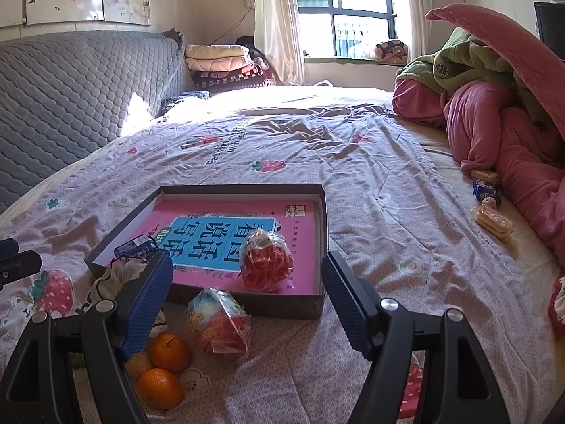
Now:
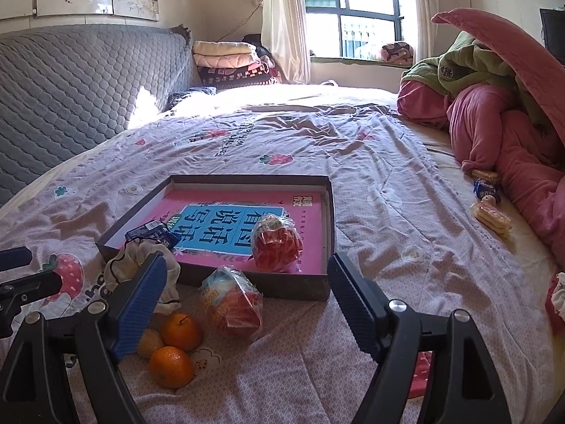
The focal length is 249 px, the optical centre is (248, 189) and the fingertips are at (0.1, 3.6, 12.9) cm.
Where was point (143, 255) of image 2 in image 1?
[129, 275]
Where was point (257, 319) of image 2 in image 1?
[244, 345]
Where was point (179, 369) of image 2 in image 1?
[167, 391]
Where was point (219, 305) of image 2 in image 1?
[205, 329]
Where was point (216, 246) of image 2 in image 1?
[205, 262]
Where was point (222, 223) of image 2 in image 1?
[212, 237]
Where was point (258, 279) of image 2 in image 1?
[246, 299]
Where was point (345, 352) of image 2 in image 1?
[337, 374]
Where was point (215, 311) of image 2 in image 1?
[200, 335]
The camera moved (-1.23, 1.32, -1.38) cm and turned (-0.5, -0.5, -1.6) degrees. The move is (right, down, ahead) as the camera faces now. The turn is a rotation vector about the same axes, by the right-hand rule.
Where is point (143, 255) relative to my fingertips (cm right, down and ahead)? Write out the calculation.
Match in image 1: (129, 275)
Lens distortion: too large to triangulate
Depth by eye ~ 23.5 cm
Right of the camera ~ -10.9 cm
Down from the camera ~ 6.8 cm
Offset = (right, down, depth) - fingertips = (-10.9, 6.8, 23.5) - (0.1, 3.6, 12.9) = (-11.0, 3.2, 10.6) cm
If I closed now, would that point be between the fingertips? no
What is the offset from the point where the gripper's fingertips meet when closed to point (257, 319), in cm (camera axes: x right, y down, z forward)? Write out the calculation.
Match in image 1: (244, 345)
Lens distortion: too large to triangulate
Depth by eye ~ 17.1 cm
Right of the camera ~ 0.7 cm
Down from the camera ~ 9.9 cm
Offset = (right, down, depth) - fingertips = (0.7, 9.9, 17.1) - (0.1, 3.6, 12.9) = (0.6, 6.3, 4.2) cm
If I closed now, would that point be between the fingertips? no
